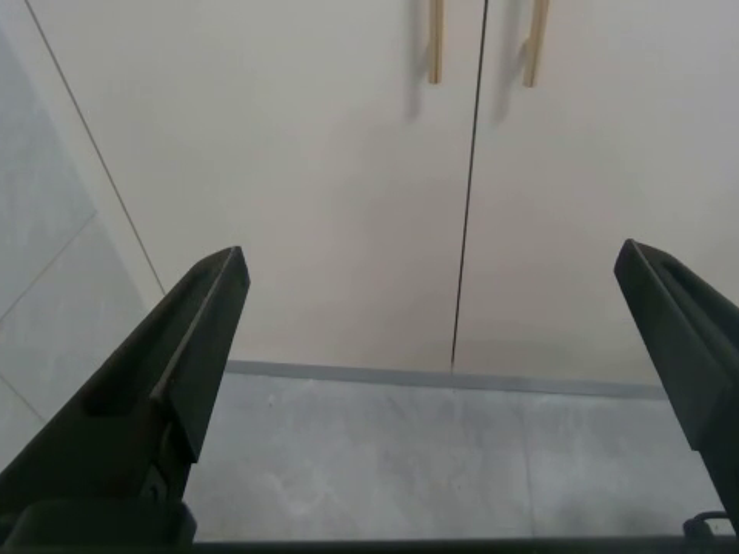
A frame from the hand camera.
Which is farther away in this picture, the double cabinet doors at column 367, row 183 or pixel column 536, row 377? pixel column 536, row 377
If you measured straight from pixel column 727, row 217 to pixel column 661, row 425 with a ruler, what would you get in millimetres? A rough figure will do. around 405 millimeters
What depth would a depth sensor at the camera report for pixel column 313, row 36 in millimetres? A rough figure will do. around 430 millimeters
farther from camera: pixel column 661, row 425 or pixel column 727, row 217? pixel column 661, row 425
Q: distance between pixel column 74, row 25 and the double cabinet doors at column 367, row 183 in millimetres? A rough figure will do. around 298 millimeters
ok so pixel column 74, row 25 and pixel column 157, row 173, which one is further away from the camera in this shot pixel column 157, row 173
